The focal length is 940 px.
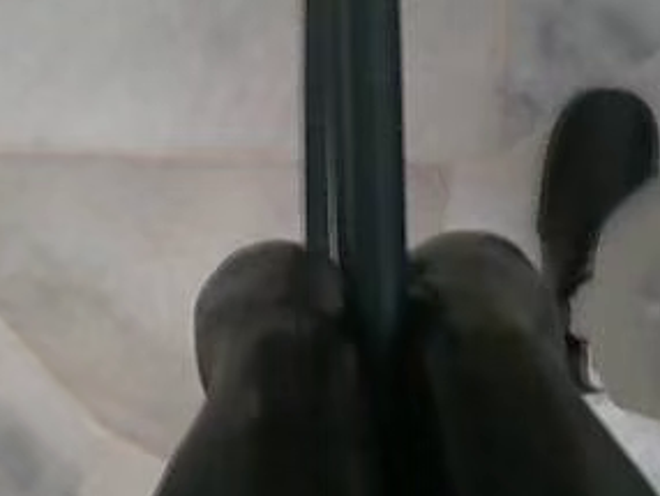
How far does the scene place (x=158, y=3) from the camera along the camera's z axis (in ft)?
2.04

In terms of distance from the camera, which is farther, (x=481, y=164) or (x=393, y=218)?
(x=481, y=164)

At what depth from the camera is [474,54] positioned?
0.61m

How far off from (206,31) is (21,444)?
335mm

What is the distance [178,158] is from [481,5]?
0.23m

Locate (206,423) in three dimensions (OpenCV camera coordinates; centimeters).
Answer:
(-0.9, 1.3, 7.2)

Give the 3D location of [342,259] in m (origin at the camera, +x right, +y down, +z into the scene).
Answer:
(0.001, 0.001, 0.087)

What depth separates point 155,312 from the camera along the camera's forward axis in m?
0.67

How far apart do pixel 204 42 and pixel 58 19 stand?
101 millimetres

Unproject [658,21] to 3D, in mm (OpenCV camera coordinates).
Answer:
(208, -144, 596)

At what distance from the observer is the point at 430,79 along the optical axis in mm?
618

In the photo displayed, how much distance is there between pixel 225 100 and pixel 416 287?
0.56 metres

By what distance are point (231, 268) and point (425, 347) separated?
0.03 m

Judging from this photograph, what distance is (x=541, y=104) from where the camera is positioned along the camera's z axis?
2.011 feet

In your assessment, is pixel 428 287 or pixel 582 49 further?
pixel 582 49

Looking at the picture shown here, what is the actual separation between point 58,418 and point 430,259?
649 millimetres

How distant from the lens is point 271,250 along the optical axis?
0.09 meters

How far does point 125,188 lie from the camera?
25.60 inches

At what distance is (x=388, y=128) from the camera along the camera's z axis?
8.7 centimetres

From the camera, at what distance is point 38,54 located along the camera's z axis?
0.63 m
